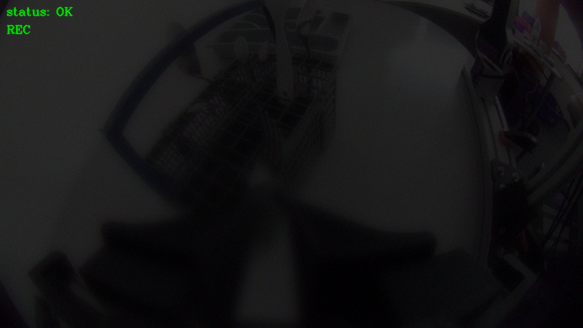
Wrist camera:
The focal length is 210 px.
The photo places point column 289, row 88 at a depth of 19.6 centimeters.
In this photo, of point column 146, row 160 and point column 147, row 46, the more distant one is point column 147, row 46.
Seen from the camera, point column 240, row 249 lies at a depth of 7.6 centimeters.
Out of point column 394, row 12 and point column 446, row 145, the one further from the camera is point column 394, row 12.
